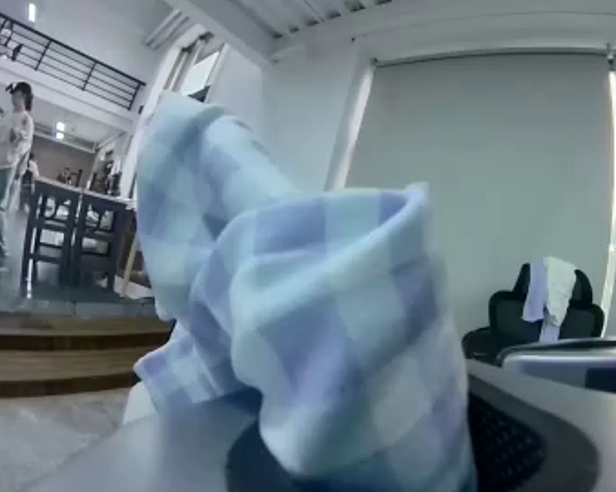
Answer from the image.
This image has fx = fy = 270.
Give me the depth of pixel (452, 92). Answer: ~147.0 cm
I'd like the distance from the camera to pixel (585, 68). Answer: ~88.2 cm
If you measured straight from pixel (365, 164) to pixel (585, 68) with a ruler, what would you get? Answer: ~162.8 cm
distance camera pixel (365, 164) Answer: ~184.4 cm
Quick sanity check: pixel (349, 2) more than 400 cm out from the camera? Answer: nope
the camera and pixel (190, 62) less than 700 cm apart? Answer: yep
